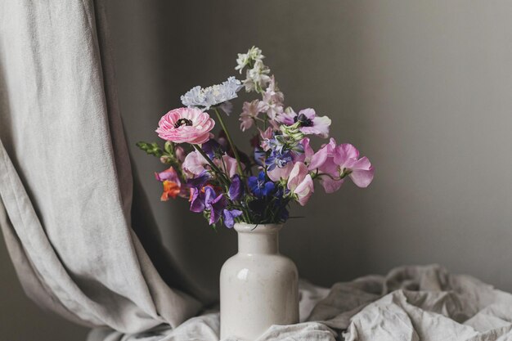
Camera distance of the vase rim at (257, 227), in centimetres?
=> 93.7 centimetres
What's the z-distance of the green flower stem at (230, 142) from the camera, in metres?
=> 0.945 metres
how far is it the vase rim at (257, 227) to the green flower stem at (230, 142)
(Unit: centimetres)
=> 8.9 centimetres
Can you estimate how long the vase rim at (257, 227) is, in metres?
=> 0.046 metres
